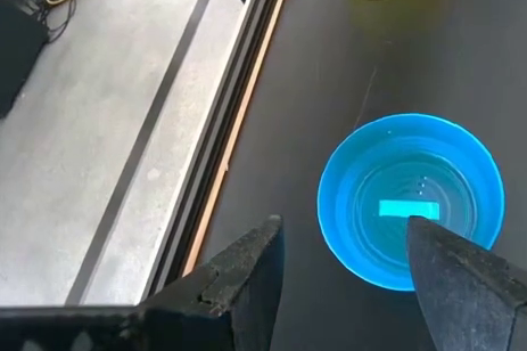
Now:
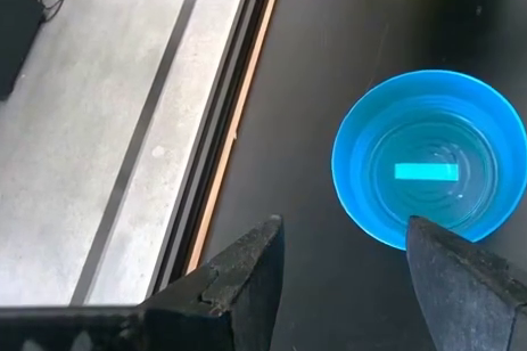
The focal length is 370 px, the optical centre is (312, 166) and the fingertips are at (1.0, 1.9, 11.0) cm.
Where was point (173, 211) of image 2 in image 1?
[165, 235]
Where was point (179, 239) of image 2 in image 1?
[169, 264]
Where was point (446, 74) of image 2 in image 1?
[428, 119]
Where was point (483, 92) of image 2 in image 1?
[462, 137]
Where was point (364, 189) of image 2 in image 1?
[349, 225]
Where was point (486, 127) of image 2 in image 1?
[465, 168]
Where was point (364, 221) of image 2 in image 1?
[347, 257]
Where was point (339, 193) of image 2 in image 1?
[323, 228]
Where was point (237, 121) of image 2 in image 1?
[229, 152]
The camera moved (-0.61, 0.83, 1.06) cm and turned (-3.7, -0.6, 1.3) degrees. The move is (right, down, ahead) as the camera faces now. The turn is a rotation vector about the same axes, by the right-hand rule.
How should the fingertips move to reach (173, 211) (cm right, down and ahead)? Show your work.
Match in image 1: (165, 235)
Lens distortion: small
With the camera's turn undone = (165, 235) rotated by (3.7, 0.6, -1.3) degrees = (172, 214)
Parallax in y = 214 - 211 = 3 px, too small to triangulate
Depth ~ 32.0 cm
Right of the camera = (x - centre x) * depth / focal length = (173 - 312) * 32.0 / 370 = -12.0 cm
Down from the camera = (y - centre y) * depth / focal length = (211 - 166) * 32.0 / 370 = 3.9 cm
Offset = (right, down, depth) - fingertips = (-12.0, 3.9, 32.0) - (1.0, 1.9, 11.0) = (-13.0, 2.0, 21.0) cm
Would the fingertips close on that exact spot? no
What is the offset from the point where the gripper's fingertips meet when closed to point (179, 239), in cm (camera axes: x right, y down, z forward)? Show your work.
Match in image 1: (169, 264)
Lens distortion: small
With the camera's turn undone = (169, 264) rotated by (3.7, 0.6, -1.3) degrees = (177, 242)
Parallax in y = 242 - 239 = 3 px, too small to triangulate
Depth ~ 31.2 cm
Right of the camera = (x - centre x) * depth / focal length = (179 - 312) * 31.2 / 370 = -11.2 cm
Down from the camera = (y - centre y) * depth / focal length = (239 - 166) * 31.2 / 370 = 6.2 cm
Offset = (right, down, depth) - fingertips = (-11.2, 6.2, 31.2) - (1.0, 1.9, 11.0) = (-12.2, 4.3, 20.2) cm
Would the fingertips close on that exact spot? no
